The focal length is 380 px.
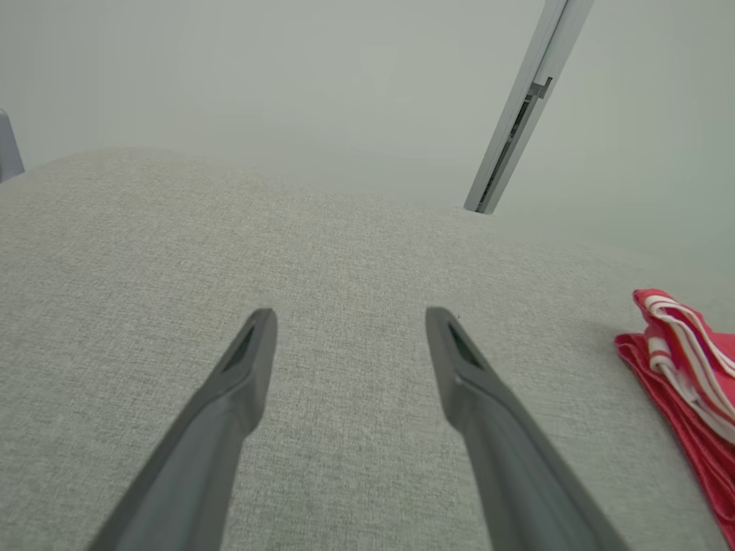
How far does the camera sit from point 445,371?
0.280ft

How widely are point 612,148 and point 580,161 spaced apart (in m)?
0.059

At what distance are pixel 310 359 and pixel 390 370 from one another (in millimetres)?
45

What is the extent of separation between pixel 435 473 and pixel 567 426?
8.6cm

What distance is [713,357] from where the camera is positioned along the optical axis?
0.223m

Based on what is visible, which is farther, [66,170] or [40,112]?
[40,112]

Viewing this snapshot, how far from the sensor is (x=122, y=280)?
227 mm

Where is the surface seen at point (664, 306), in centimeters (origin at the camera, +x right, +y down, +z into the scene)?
(18.3, 1.9, 23.4)

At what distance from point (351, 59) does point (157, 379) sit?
61.9cm

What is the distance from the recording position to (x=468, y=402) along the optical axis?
0.076m

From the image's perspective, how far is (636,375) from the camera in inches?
9.89

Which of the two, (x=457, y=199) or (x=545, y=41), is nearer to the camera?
(x=545, y=41)

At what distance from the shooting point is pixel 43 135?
28.58 inches

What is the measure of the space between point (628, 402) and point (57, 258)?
36.7 centimetres

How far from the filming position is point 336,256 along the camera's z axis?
290mm

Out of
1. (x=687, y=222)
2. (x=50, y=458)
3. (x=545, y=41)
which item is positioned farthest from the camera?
(x=687, y=222)

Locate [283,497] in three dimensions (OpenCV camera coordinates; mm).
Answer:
(-34, 90, 154)

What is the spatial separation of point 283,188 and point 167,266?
177mm

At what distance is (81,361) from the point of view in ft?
0.586

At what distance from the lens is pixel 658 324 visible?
0.783 feet

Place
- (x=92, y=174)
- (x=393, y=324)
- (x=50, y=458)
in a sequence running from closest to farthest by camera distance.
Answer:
(x=50, y=458)
(x=393, y=324)
(x=92, y=174)

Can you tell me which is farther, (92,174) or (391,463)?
(92,174)

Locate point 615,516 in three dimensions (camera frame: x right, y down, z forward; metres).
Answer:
(0.115, 0.112, 0.176)
